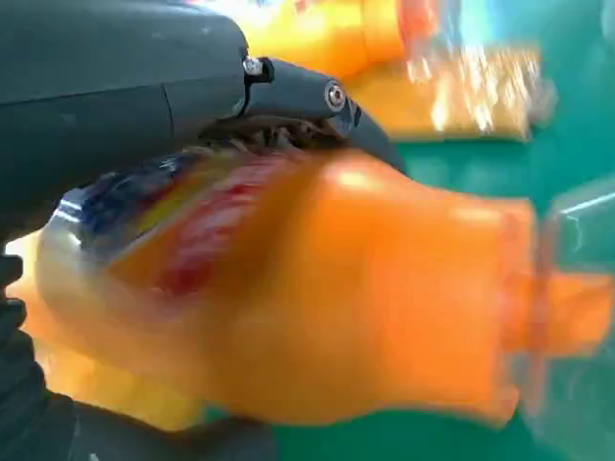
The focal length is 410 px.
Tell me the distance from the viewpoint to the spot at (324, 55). 28.9 cm
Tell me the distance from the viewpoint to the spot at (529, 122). 24.0 cm
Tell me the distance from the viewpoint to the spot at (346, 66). 29.8 cm
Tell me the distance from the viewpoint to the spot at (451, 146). 24.2 cm
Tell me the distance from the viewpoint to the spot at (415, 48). 29.8 cm
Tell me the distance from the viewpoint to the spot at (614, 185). 19.4 cm
